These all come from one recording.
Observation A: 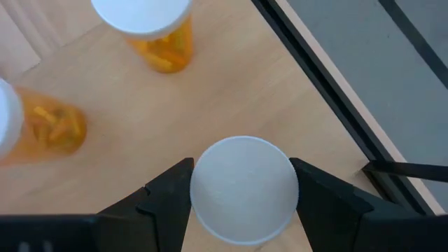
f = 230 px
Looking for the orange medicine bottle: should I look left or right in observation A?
left
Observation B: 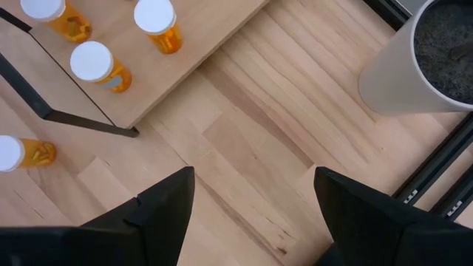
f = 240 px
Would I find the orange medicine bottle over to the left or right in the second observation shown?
left
